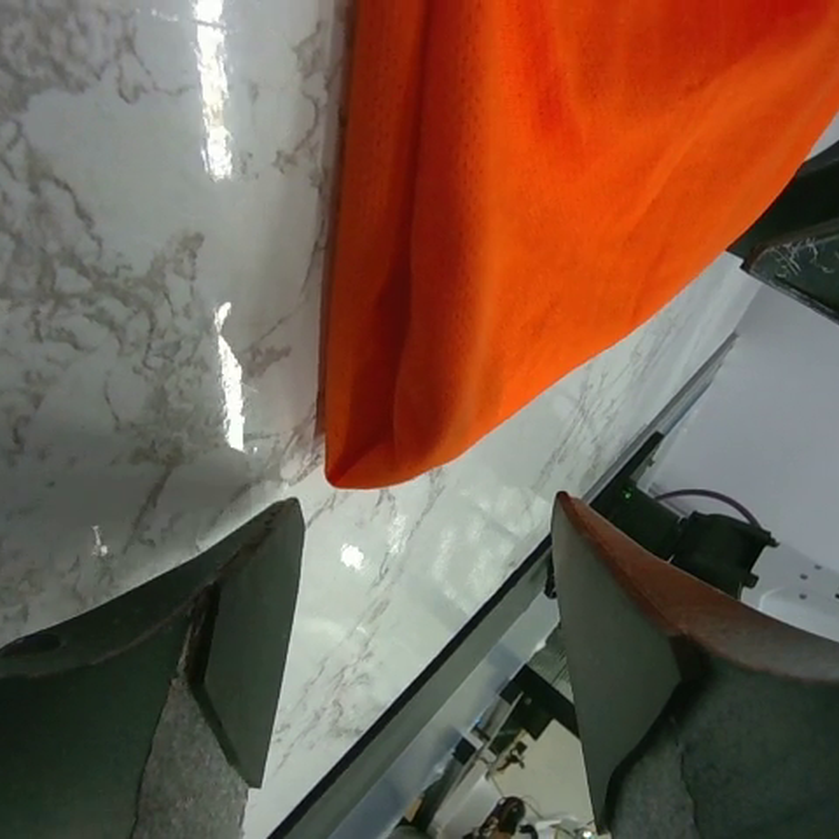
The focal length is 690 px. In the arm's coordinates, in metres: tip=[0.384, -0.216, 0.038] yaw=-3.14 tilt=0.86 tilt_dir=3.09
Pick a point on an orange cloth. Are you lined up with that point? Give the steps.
Orange cloth: pixel (553, 158)
Spot straight below the gripper: (375, 473)
Gap right in the image ≈ 0.050 m
Gap up in the image ≈ 0.057 m
Image right, in the arm's axes = (cos(yaw), sin(yaw)) = (cos(-3.14), sin(-3.14)) = (-1.000, -0.002)
Image up, in the arm's axes = (-sin(yaw), cos(yaw)) = (0.002, -1.000)
Move = gap right · image right + gap up · image up = 0.050 · (-1.000, -0.002) + 0.057 · (0.002, -1.000) = (-0.050, -0.057) m
New position = tip + move = (0.384, -0.216) + (-0.050, -0.057) = (0.334, -0.273) m
Length of the move = √((-0.050)² + (-0.057)²) = 0.076 m
Lined up (within 0.02 m)? 0.076 ≥ 0.02, so no
